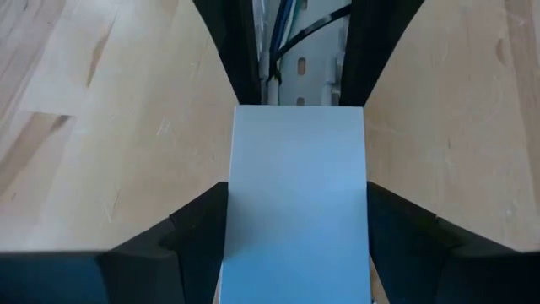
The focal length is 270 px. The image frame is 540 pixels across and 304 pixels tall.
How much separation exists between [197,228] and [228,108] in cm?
10.7

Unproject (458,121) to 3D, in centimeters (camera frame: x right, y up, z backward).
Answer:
(10.5, 1.7, -15.2)

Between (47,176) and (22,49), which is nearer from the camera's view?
(47,176)

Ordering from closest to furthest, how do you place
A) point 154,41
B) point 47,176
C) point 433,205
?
point 433,205
point 47,176
point 154,41

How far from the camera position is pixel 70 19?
0.659 ft

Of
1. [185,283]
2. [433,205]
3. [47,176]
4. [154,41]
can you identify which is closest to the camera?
[185,283]

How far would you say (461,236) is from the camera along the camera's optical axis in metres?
0.07

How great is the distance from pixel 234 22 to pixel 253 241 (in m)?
0.07

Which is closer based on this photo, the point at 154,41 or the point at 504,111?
the point at 504,111

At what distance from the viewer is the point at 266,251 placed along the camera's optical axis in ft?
0.29

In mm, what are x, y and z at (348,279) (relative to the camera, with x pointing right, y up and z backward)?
(24, -39, -84)

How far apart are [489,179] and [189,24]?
8.05 inches

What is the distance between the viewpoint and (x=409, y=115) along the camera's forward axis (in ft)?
0.51

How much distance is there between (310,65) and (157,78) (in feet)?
0.35

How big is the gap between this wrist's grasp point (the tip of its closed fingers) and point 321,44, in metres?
0.07

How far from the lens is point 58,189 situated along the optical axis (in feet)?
0.52

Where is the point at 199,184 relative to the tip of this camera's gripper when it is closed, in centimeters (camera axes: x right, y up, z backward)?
(-5.0, 0.1, -4.3)

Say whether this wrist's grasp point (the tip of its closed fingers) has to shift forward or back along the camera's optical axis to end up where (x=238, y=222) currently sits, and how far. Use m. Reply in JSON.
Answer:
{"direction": "back", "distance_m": 0.019}

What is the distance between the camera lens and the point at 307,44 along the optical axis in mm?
122

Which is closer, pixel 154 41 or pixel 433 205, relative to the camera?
pixel 433 205

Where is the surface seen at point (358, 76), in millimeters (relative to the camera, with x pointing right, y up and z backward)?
(30, 26, -93)

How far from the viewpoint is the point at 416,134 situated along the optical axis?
15.1 centimetres

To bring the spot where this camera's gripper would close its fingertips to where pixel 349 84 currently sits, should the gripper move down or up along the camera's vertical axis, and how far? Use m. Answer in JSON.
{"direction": "up", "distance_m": 0.042}

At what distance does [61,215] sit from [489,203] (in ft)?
0.75

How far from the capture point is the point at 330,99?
118 millimetres

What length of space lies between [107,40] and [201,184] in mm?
129

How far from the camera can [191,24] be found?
0.19 m
